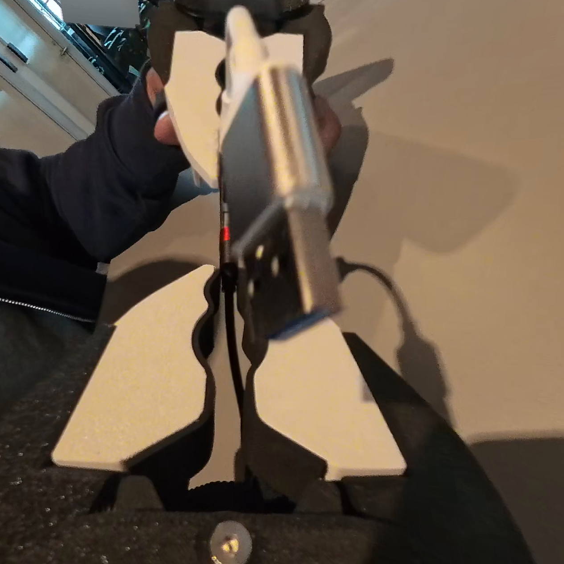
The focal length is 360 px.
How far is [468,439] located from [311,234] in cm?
10.7

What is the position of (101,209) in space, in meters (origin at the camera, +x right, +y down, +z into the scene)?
(-0.179, -0.071, 0.331)

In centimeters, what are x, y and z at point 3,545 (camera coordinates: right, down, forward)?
(-4.0, 3.8, 4.5)

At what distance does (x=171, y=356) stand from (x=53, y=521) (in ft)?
0.13

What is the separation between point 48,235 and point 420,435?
38.3 cm

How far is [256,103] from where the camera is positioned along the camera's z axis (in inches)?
3.01

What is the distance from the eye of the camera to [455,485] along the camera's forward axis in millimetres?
67

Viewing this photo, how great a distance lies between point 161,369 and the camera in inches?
3.09

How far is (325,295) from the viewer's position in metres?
0.06

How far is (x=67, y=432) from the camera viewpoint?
6.2 cm

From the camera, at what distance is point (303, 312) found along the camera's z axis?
6.3 centimetres

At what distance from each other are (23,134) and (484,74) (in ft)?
10.38

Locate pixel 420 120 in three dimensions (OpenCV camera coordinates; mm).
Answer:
(78, -95, 230)

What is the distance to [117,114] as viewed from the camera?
28.0 cm

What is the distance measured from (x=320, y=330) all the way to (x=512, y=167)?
139mm

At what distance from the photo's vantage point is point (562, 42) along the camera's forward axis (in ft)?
0.67

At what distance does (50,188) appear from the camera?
0.34 meters
